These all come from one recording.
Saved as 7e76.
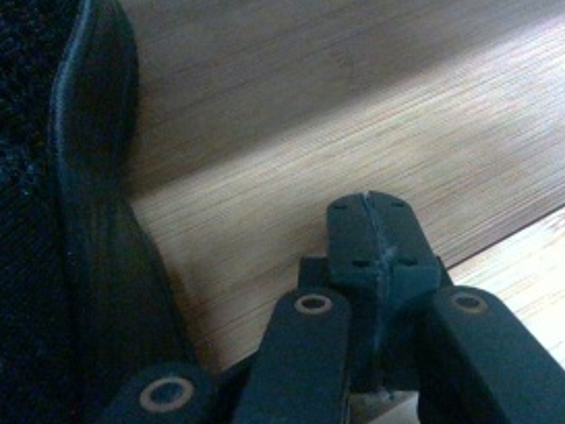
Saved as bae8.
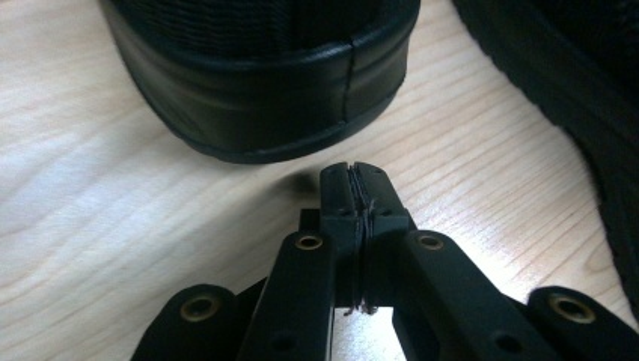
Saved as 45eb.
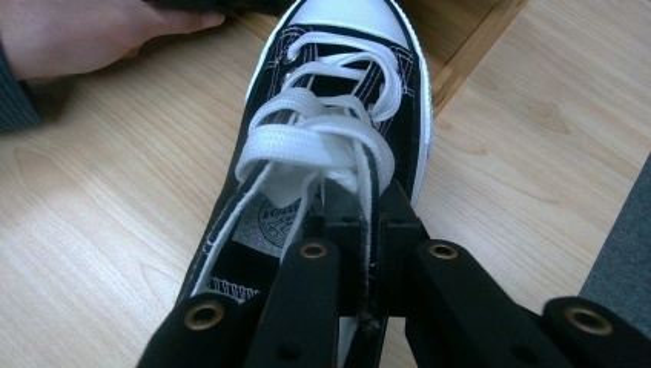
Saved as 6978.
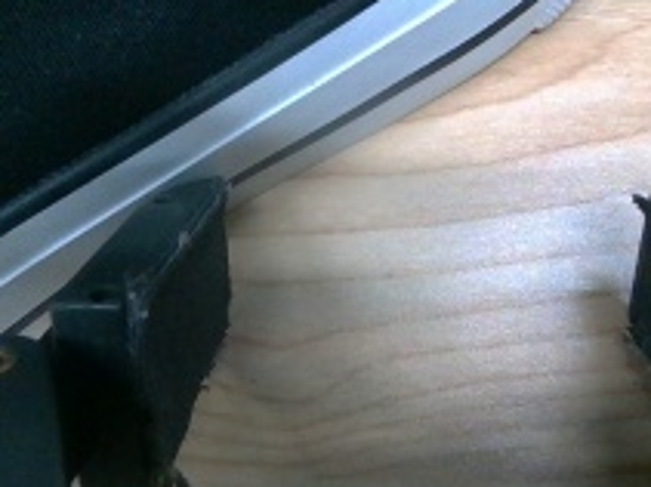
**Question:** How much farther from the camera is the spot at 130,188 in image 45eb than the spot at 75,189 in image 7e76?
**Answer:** 14.2 cm

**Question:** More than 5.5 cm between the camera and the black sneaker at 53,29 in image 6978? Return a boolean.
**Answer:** true

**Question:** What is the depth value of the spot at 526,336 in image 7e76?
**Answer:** about 6.1 cm

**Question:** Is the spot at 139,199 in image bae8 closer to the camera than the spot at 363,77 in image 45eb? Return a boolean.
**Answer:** true

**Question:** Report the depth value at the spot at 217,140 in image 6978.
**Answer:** about 10.0 cm

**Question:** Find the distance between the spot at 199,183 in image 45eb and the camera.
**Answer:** about 23.8 cm

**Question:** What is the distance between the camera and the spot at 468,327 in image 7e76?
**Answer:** about 6.4 cm

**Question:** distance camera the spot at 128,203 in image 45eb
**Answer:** about 23.1 cm

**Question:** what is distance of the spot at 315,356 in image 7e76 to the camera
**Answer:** about 6.0 cm

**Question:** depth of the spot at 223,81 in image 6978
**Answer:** about 9.6 cm

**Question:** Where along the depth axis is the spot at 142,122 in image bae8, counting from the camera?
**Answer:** about 11.3 cm

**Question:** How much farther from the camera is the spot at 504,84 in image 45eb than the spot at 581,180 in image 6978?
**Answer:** 16.7 cm

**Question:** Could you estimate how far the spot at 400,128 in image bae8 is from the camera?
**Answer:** about 12.7 cm

